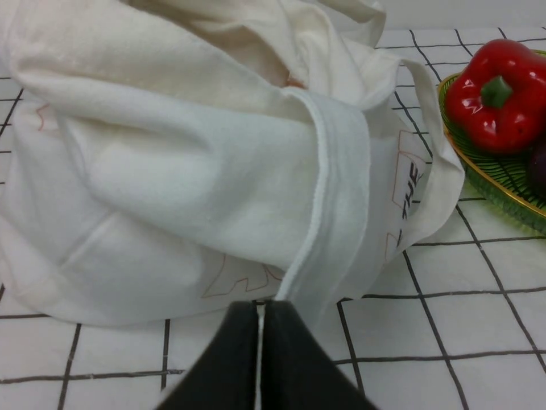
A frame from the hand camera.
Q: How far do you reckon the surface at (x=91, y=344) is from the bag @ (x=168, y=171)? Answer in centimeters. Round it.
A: 13 cm
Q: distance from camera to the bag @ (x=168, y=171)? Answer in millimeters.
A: 171 mm
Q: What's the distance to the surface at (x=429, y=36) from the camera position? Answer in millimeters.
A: 562 mm
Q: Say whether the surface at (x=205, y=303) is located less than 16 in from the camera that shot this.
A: yes
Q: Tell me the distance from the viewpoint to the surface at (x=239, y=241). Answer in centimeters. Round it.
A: 18 cm
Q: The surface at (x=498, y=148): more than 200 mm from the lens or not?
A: yes
